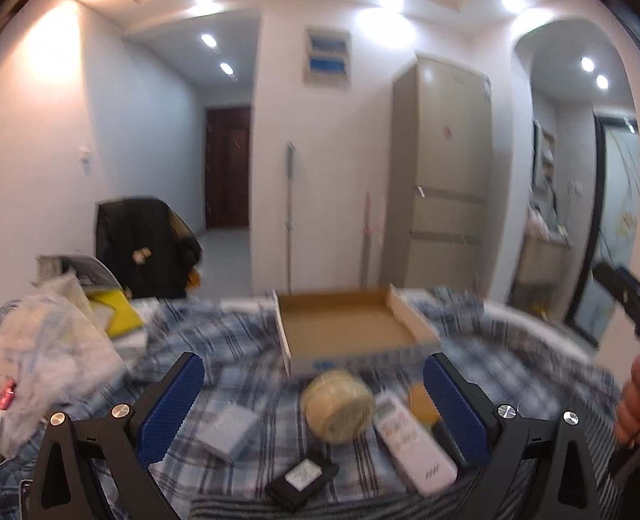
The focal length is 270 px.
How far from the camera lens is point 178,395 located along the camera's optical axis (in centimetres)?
7.7

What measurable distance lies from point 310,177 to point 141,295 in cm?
129.1

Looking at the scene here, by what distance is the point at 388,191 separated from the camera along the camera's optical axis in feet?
5.774

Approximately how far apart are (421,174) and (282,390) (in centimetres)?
130.1

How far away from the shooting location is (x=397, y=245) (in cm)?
159.2

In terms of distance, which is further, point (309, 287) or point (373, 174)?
point (309, 287)

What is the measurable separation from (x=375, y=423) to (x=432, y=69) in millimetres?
1602

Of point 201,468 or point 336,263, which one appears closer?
point 201,468

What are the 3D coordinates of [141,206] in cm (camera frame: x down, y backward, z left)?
(-31.6, -120.7, 98.1)

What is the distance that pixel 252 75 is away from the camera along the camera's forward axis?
9.783 ft

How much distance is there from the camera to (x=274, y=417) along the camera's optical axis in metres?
0.265

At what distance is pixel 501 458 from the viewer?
0.040m

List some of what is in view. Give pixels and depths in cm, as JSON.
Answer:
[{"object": "blue plaid cloth", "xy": [245, 340], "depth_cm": 39.2}, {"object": "round cream tin", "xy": [340, 405], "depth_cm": 21.6}, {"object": "white remote", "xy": [413, 444], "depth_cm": 20.8}, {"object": "empty shallow cardboard box", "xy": [349, 327], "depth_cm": 45.5}, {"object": "small grey-blue box", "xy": [228, 429], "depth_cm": 21.9}, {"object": "orange block", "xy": [420, 398], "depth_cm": 27.4}]

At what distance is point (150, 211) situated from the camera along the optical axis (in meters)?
1.235

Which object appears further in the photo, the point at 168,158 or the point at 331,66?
the point at 168,158

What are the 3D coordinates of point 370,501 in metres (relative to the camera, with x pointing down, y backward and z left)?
(0.202, -0.151, -0.045)

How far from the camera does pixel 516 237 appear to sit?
1526 mm

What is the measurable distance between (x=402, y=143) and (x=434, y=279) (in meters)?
0.851
